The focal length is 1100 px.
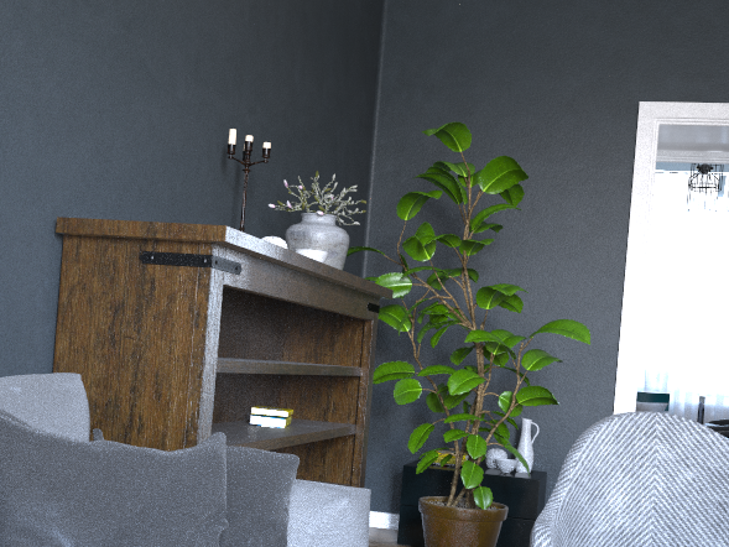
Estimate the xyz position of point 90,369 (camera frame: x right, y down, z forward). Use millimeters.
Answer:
(-685, 240, 2723)

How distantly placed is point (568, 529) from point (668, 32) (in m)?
3.88

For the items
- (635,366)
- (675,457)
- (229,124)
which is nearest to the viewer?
(675,457)

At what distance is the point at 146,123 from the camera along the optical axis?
10.7 ft

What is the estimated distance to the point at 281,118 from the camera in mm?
4457

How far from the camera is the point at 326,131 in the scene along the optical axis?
200 inches

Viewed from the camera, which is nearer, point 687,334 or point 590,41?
point 590,41

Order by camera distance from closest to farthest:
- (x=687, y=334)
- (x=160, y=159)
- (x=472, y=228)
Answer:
(x=160, y=159)
(x=472, y=228)
(x=687, y=334)

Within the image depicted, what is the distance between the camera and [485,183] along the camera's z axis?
15.2ft

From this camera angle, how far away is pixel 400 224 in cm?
587

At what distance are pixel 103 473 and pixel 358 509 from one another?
66 cm

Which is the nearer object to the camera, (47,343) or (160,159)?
(47,343)

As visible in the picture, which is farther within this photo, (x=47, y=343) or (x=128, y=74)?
(x=128, y=74)

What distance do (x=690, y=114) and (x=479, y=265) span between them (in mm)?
1268

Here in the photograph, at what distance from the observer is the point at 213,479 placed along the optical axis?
1.98m

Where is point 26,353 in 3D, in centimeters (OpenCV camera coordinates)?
(-83, 19, 266)

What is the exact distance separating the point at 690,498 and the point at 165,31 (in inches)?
79.5

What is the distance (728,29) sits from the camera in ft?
18.3

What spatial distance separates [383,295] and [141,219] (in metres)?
1.31

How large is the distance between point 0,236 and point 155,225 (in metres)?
0.36

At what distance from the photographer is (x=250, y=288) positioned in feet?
9.68

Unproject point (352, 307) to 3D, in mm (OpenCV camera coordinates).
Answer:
(-46, 126, 4025)

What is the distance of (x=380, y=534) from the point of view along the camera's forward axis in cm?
550
